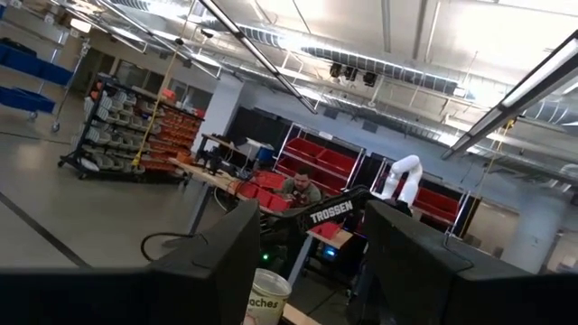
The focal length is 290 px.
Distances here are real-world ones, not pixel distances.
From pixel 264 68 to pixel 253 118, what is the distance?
87.9 cm

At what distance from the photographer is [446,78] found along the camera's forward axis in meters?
3.146

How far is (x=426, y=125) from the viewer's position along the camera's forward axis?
4.294 metres

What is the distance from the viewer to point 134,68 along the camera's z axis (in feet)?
16.096

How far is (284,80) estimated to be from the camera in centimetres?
480.5

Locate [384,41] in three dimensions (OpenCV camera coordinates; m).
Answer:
(1.061, -1.409, 3.302)

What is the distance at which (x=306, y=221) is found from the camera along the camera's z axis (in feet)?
1.951

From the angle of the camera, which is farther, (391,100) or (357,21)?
(391,100)

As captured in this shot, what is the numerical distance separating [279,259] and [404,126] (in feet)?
14.137

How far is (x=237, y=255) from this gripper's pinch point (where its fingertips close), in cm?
4.4

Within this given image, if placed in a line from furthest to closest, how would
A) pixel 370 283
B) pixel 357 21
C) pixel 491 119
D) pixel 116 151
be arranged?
pixel 116 151 → pixel 357 21 → pixel 491 119 → pixel 370 283

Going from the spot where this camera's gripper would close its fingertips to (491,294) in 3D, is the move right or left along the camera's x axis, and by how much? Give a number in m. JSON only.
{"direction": "right", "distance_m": 0.024}

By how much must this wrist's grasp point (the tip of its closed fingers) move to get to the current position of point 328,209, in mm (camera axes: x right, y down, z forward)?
(67, 74, 497)

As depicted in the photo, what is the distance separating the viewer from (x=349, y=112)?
4.824m

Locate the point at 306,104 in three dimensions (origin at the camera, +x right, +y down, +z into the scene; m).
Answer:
(0.270, -1.041, 5.010)

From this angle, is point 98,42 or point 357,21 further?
point 98,42

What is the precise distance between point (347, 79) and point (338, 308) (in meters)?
3.086

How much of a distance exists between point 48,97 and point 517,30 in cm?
580.4

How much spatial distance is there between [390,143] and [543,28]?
2.484 metres

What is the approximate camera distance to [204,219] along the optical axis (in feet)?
11.516

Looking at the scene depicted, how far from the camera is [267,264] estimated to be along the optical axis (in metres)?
0.585

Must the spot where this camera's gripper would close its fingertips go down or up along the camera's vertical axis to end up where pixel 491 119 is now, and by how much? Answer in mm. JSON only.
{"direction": "up", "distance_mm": 441}

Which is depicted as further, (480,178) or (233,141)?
(233,141)

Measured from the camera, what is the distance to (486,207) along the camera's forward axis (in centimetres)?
406.9

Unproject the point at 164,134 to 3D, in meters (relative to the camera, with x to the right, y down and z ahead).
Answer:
(-1.956, -0.468, 4.522)

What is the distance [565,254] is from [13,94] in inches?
297.66

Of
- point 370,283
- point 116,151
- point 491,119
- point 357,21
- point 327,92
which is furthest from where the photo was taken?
point 327,92
